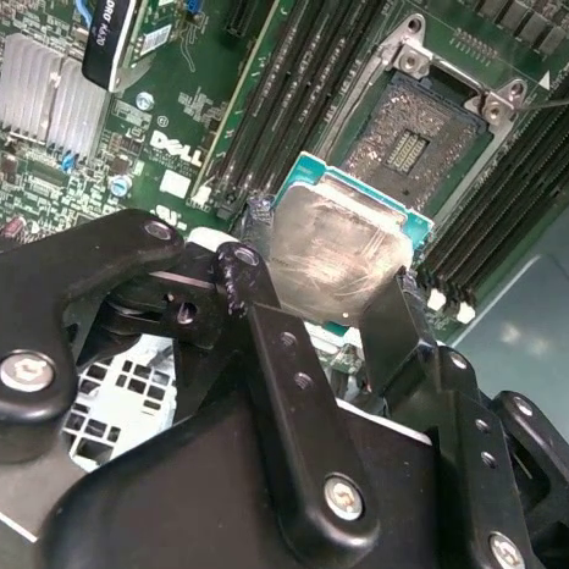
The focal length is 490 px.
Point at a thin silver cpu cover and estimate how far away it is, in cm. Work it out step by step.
Pixel: (340, 244)
Edges: (272, 225), (386, 281)
Apparent size = sqrt((386 - 272)^2 + (281 - 225)^2) = 127 px
Physical size ≈ 3.9 cm
Distance from the camera = focal length * physical size / apparent size = 490 * 3.9 / 127 = 15.0 cm
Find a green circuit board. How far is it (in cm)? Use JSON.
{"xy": [204, 73], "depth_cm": 21.7}
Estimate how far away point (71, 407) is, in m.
0.06
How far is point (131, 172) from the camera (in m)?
0.24
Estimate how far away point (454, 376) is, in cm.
11.3
